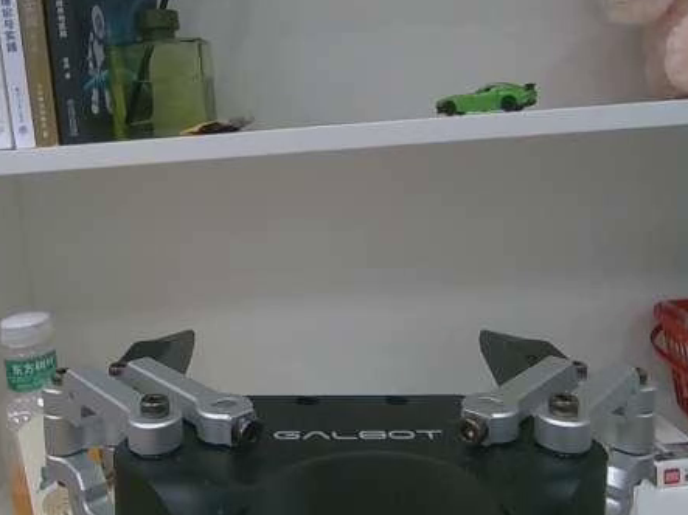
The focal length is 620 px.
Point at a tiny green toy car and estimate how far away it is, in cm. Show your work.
Pixel: (486, 100)
Edge pixels: (436, 102), (535, 94)
Apparent size = √((535 - 436)² + (102 - 94)²) = 99 px
Actual size ≈ 8.0 cm
Distance = focal length × actual size / apparent size = 620 × 8.0 / 99 = 50.1 cm
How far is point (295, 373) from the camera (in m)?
0.73
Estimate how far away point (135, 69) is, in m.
0.57
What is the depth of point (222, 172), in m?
0.70
